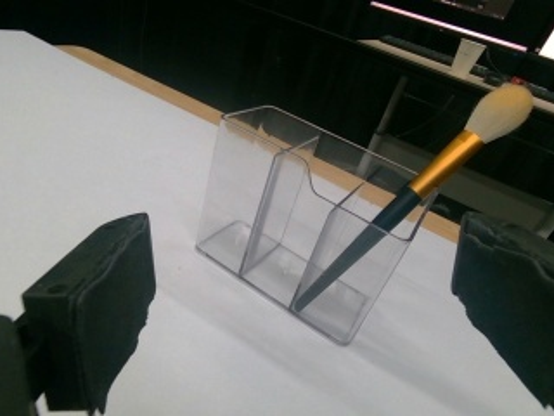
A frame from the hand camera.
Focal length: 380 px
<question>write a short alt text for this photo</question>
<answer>a makeup brush leaning in a clear divided holder between two dark gripper fingers.</answer>
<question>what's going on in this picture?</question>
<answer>a robot gripper's two dark fingers are on either side of a clear compartmented organizer on a white surface, with a soft-bristled brush standing in one of its sections.</answer>
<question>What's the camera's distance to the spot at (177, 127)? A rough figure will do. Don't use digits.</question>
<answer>forty-four centimetres</answer>
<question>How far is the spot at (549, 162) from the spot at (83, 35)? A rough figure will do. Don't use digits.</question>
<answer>one hundred ninety-seven centimetres</answer>
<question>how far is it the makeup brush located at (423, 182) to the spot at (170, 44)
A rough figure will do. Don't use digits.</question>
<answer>one hundred fifty-one centimetres</answer>
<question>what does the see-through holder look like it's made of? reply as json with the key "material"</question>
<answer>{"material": "clear plastic"}</answer>
